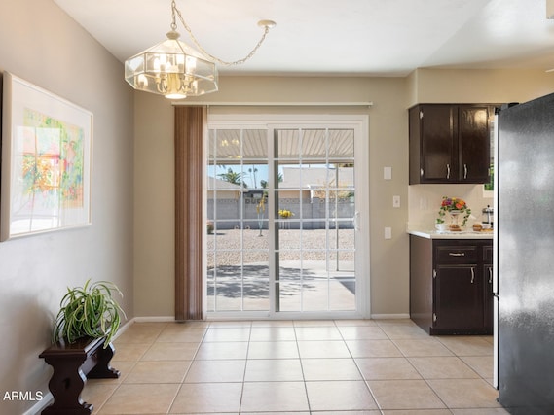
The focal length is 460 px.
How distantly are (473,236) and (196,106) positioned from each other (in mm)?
2995

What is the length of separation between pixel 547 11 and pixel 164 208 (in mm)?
3719

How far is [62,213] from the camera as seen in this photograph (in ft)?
9.97

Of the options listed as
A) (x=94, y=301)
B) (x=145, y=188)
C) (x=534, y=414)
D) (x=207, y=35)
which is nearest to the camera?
(x=534, y=414)

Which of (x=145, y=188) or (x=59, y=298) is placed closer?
(x=59, y=298)

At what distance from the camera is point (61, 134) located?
3.00 metres

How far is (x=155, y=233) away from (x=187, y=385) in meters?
2.01

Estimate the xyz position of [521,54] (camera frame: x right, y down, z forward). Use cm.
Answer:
(224, -140, 416)

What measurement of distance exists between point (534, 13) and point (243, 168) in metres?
2.87

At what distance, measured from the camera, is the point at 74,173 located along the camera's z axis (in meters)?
3.19

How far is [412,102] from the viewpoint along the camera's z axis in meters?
4.69

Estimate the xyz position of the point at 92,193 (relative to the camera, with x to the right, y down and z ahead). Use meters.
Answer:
(-1.45, -0.11, 3.60)

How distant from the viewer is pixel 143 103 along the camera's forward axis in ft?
15.6

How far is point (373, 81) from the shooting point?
4859mm

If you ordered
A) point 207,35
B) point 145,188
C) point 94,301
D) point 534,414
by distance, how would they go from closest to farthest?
point 534,414 → point 94,301 → point 207,35 → point 145,188

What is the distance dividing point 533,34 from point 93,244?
3.93 metres

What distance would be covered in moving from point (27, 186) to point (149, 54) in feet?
3.45

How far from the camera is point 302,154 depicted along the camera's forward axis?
4863mm

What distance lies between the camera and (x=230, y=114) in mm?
4805

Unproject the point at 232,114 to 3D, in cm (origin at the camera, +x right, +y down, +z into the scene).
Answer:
(-47, -98, 481)

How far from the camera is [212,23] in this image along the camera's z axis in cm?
342

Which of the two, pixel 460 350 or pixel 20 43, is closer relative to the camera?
pixel 20 43

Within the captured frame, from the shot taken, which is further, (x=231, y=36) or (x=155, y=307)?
(x=155, y=307)
